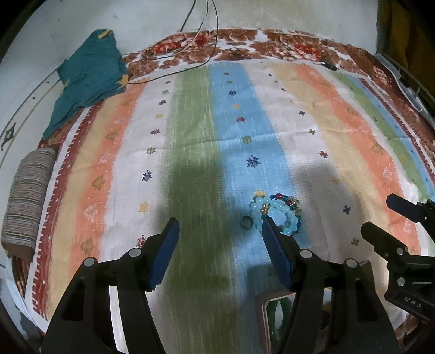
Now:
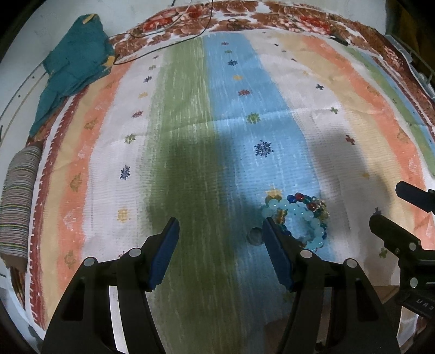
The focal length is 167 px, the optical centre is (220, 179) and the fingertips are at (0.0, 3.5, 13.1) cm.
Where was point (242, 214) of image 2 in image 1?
[236, 207]
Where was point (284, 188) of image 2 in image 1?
[268, 190]
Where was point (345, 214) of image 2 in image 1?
[317, 209]
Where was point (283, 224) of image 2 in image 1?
[267, 214]
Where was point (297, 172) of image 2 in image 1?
[277, 178]
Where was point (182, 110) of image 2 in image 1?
[192, 131]
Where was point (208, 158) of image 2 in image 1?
[212, 167]
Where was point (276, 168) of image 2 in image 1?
[262, 175]
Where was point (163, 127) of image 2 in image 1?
[177, 144]
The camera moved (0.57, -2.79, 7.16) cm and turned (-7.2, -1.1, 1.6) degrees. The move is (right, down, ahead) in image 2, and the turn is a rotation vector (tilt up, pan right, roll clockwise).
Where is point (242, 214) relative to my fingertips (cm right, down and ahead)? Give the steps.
Same point in image 1: (236, 207)
Lens distortion: small
With the camera's turn undone = (236, 207) rotated by (7.2, 1.1, -1.6) degrees = (239, 185)
Parallax in y = 185 − 214 = -29 px
Pixels from centre = 185 − 179 = 6 px
Depth = (focal length × move down − pixels from centre × move ahead) / parallax = (167 × (-2.79) − 6 × 7.16) / (-29) = (-465.93 − 42.96) / (-29) = -508.89 / (-29) = 17.5 cm
Right of the camera = (x − centre x) × depth / focal length = (242 − 220) × 17.5 / 167 = 2.3 cm
Down from the camera = (y − centre y) × depth / focal length = (214 − 179) × 17.5 / 167 = 3.7 cm
Offset = (right, down, depth) − fingertips = (2.3, 3.7, 17.5) − (0.0, 3.5, 13.1) = (2.3, 0.2, 4.4) cm
If I closed now, would that point be between the fingertips? no
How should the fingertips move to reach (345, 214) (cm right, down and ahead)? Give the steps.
Same point in image 1: (317, 209)
Lens distortion: too large to triangulate
Estimated depth ≈ 15.6 cm
Right of the camera ≈ 15.0 cm
Down from the camera ≈ 4.2 cm
Offset = (right, down, depth) − fingertips = (15.0, 4.2, 15.6) − (0.0, 3.5, 13.1) = (15.0, 0.7, 2.5) cm
If I closed now, would that point be between the fingertips? no
